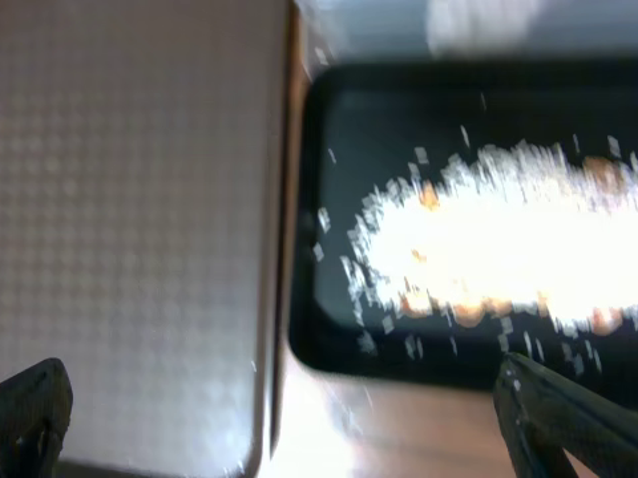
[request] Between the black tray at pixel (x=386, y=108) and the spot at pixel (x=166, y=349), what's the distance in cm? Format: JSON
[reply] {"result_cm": 22.8}
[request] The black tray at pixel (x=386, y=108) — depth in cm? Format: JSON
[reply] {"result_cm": 29.1}
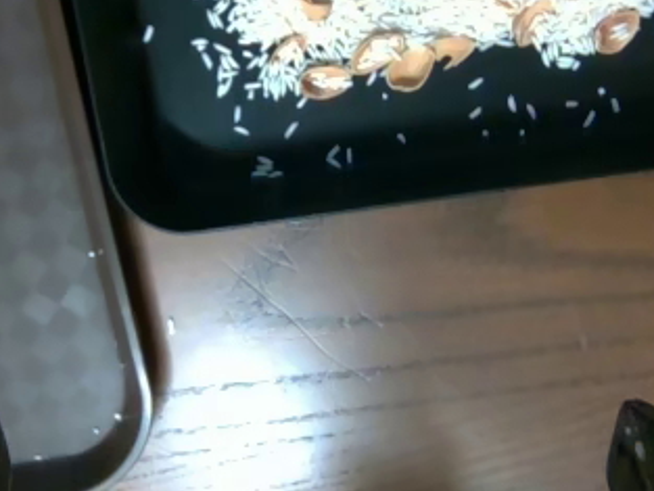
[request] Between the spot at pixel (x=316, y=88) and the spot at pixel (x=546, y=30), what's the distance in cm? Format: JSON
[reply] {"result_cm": 8.7}
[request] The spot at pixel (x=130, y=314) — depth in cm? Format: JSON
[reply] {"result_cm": 26.5}
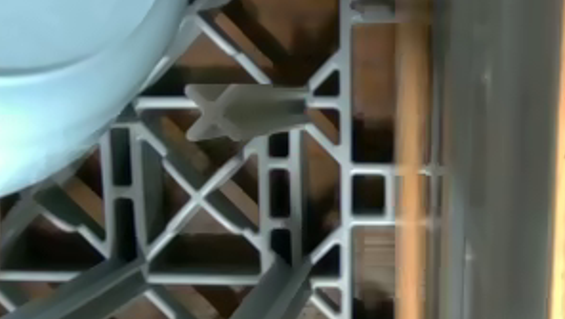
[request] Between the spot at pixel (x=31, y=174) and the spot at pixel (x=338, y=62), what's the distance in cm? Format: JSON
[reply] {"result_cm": 8.8}
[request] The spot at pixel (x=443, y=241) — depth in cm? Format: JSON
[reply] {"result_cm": 17.2}
